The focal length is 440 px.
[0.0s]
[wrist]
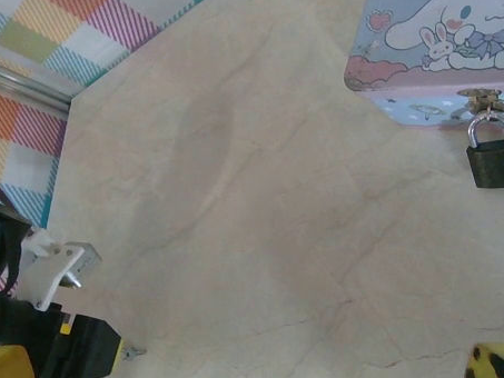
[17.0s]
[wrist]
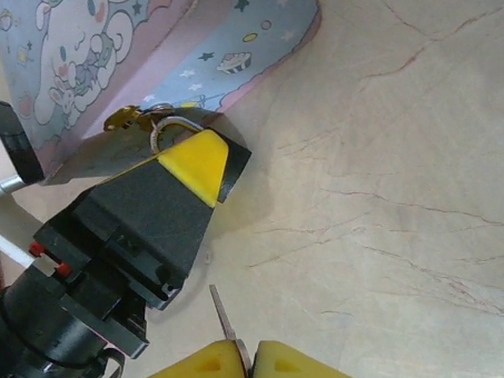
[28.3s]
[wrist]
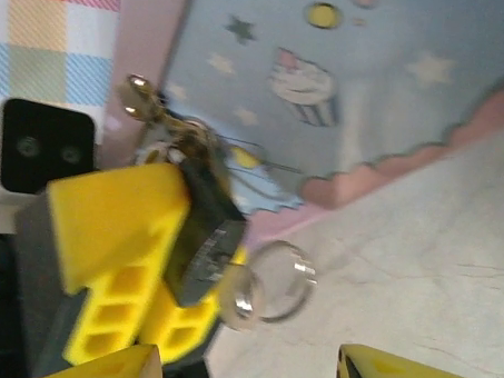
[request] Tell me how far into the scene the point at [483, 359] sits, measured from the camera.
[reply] 18.2 cm
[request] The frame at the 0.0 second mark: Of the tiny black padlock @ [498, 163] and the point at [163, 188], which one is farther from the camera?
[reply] the point at [163, 188]
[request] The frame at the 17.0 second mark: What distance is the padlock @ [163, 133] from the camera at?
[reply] 22.5 cm
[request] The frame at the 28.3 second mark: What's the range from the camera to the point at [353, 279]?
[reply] 24.8 cm
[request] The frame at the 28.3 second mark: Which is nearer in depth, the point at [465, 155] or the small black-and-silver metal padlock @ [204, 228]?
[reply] the small black-and-silver metal padlock @ [204, 228]
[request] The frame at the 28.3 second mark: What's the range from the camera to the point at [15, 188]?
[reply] 17.0 cm
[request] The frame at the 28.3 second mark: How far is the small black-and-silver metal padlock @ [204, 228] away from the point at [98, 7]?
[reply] 77.8 cm
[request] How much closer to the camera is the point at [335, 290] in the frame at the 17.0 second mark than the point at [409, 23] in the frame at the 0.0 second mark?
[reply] 6.9 cm
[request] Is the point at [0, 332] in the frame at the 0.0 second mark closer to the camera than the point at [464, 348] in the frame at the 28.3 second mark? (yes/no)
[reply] no
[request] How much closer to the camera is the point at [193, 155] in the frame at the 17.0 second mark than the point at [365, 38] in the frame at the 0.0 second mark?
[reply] 9.2 cm
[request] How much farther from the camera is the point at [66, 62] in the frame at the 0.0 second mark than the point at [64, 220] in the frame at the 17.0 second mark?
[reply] 62.4 cm
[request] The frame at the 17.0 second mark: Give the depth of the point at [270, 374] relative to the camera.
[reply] 7.5 cm
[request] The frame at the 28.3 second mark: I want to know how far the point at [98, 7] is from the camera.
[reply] 76.5 cm
